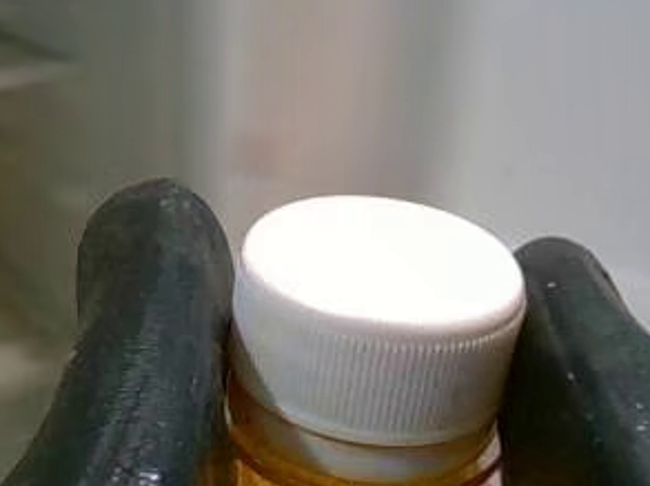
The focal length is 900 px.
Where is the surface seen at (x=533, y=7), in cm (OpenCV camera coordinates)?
(7.0, -8.0, 30.7)

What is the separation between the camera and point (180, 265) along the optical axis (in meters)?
0.081

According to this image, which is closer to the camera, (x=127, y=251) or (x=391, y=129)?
(x=127, y=251)

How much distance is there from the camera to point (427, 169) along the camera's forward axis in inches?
13.52

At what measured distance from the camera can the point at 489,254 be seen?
0.089 m

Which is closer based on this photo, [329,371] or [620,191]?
[329,371]

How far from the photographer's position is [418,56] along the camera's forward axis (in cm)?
32.8

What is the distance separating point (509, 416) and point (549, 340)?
0.42 inches

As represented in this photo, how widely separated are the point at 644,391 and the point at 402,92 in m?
0.271

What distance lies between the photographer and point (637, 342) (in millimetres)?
77

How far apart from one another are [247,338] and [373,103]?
26.0cm

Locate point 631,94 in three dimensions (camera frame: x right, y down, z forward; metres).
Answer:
(0.102, -0.050, 0.302)

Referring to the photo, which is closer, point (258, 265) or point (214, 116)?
point (258, 265)

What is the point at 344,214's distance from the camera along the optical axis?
0.094 m

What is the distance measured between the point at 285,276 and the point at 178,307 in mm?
11

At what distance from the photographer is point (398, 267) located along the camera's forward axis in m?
0.084

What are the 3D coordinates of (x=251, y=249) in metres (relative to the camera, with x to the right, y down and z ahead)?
(-0.007, 0.001, 0.084)

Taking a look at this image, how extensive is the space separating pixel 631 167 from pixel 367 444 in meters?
0.257

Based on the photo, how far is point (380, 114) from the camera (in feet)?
1.098

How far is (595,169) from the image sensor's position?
0.317 meters

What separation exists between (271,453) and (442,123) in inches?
10.52
